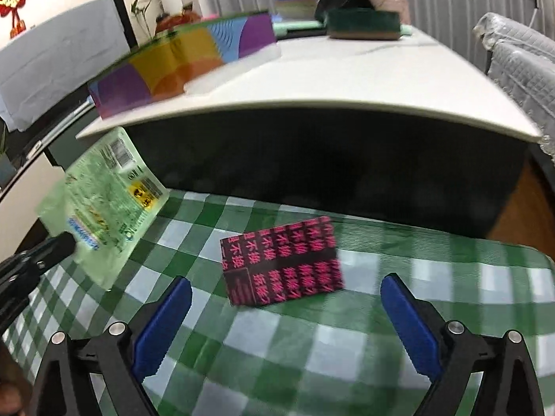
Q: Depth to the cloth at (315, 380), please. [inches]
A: 4.6
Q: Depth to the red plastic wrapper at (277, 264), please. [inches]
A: 6.3
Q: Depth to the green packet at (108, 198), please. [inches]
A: 6.7
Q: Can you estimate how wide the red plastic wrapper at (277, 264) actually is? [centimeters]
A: 5.0
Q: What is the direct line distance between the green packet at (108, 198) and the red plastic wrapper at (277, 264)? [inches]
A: 6.2
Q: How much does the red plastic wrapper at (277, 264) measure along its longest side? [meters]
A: 0.075
